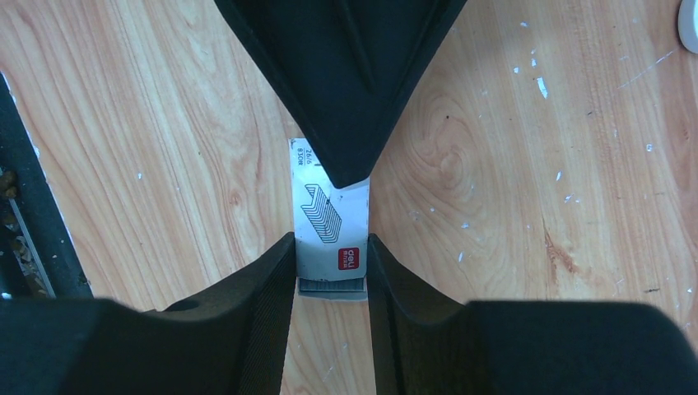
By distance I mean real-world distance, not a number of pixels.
Pixel (483, 273) to pixel (161, 165), how far?
~5.8 in
how much behind pixel (428, 61) is pixel (169, 192)
~2.2 in
I'd like the distance from the camera to pixel (483, 273).
~6.2 in
what is distance of pixel (556, 174) to the camera
~6.0 in
How far back from the lens is pixel (161, 165)?
~5.8 in
